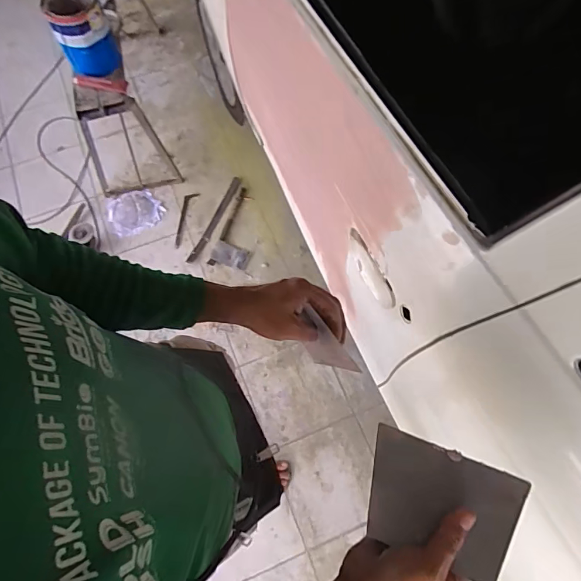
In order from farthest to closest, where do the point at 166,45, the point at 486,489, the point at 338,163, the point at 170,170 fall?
the point at 166,45, the point at 170,170, the point at 338,163, the point at 486,489

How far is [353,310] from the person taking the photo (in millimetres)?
1084

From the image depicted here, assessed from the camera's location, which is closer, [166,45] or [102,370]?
[102,370]

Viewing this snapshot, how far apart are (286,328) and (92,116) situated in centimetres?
145.3

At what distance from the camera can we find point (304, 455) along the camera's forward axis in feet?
4.736

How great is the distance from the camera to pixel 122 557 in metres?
0.255

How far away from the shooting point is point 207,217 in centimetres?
192.1

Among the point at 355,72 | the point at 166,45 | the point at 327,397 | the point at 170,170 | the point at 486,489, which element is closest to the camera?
the point at 486,489

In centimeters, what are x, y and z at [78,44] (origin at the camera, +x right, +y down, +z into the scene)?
(-69.9, -81.3, 145.2)

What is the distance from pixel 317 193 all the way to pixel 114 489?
1.226m

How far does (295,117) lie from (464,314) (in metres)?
0.829

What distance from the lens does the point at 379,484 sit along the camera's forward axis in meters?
0.410

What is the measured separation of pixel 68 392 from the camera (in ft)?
0.889

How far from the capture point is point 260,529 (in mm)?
1357

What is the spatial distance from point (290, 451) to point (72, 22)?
5.151ft

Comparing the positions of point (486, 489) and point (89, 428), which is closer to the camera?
point (89, 428)

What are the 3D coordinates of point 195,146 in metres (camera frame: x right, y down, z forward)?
(-0.454, -0.687, 2.090)

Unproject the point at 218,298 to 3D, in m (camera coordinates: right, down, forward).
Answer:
(-0.083, 0.009, 0.503)

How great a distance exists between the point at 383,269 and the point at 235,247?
1114 mm

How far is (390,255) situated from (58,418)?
56.1cm

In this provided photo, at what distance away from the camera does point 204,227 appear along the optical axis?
6.209 ft

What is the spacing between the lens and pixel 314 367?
1.563 meters

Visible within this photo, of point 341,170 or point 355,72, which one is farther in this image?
point 341,170
